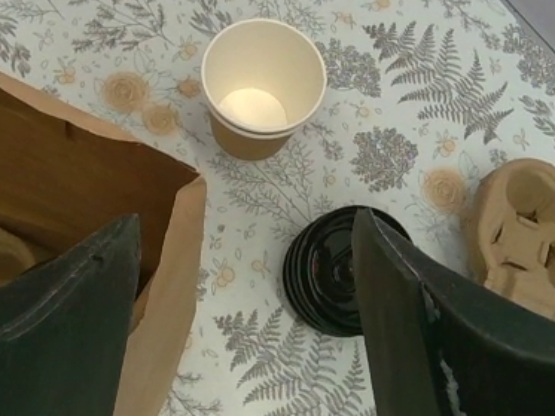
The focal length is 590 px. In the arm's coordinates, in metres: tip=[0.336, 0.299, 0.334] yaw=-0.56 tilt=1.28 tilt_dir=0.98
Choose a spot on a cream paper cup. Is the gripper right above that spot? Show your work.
Cream paper cup: at (262, 69)
Spot straight below the gripper: (208, 343)
Gap right in the picture ~ 0.033 m
Gap up in the picture ~ 0.203 m
Picture right, in the arm's axes = (cos(yaw), sin(yaw)) = (cos(-0.56), sin(-0.56)) = (0.847, -0.531)
Picture up, in the arm's axes = (-sin(yaw), cos(yaw)) = (0.531, 0.847)
Move = gap right * picture right + gap up * picture up = 0.033 * (0.847, -0.531) + 0.203 * (0.531, 0.847) = (0.136, 0.154) m
Goal = tip + move = (0.336, 0.299) + (0.136, 0.154) = (0.472, 0.453) m
Length of the move = sqrt(0.136**2 + 0.154**2) = 0.205 m
Lined up (within 0.02 m)? 0.205 >= 0.02, so no
